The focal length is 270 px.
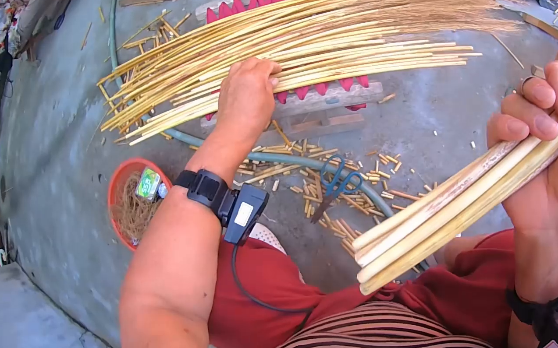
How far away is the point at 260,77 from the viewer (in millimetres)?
319

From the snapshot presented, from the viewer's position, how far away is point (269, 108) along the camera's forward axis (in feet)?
1.084

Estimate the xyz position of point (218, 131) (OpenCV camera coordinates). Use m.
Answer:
(-0.072, -0.050, 0.311)

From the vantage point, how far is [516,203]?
0.393 feet

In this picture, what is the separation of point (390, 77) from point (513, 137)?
1.950 ft

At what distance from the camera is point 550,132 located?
0.281 feet

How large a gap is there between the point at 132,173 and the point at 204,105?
45.4 centimetres

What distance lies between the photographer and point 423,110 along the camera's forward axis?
614 millimetres

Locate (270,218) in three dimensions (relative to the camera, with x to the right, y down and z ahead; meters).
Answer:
(-0.024, 0.116, 0.701)

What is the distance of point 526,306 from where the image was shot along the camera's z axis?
123 millimetres

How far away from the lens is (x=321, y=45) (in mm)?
374

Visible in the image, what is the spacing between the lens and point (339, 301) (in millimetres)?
363

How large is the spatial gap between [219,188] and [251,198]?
38mm

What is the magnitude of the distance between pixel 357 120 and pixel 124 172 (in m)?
0.674

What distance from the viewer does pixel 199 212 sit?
268 millimetres

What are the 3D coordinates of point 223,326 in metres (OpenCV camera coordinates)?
(-0.085, 0.201, 0.317)

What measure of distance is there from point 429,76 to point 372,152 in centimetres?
27.1
